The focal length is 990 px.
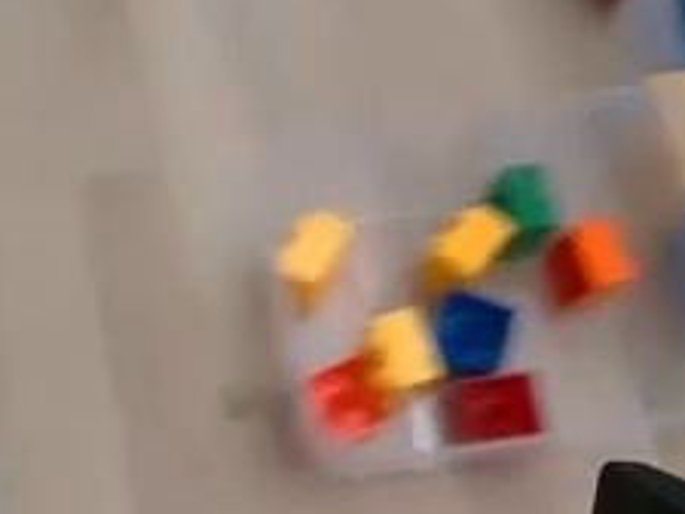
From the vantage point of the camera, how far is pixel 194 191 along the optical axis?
0.473 meters

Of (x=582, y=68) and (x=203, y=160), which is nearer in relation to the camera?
(x=203, y=160)

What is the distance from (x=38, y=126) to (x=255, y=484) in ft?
0.660

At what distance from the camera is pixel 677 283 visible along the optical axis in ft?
1.630

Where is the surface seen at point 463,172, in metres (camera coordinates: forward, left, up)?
(0.503, -0.057, 0.040)

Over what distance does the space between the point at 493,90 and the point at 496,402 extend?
17.4 cm

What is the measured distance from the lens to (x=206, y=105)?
1.621 feet

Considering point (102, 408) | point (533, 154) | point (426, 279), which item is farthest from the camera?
point (533, 154)

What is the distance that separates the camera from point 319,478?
427 mm

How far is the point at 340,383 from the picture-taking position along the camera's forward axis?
42.4 centimetres

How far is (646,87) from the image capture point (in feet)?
1.775

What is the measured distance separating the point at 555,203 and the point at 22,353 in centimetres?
24.7

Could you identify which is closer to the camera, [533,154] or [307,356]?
[307,356]

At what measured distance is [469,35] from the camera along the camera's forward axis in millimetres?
538

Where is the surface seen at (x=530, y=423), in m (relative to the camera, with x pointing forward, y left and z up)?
(0.431, -0.078, -0.071)

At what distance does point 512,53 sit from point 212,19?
155mm

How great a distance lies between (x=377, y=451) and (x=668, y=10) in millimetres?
264

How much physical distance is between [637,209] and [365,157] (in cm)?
13.5

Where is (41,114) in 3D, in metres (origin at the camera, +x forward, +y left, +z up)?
(0.476, 0.146, 0.069)

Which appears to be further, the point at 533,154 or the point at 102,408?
the point at 533,154

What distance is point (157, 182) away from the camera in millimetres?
471

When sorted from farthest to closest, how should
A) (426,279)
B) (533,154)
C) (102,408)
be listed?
(533,154) → (426,279) → (102,408)

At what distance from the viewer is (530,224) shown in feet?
1.511
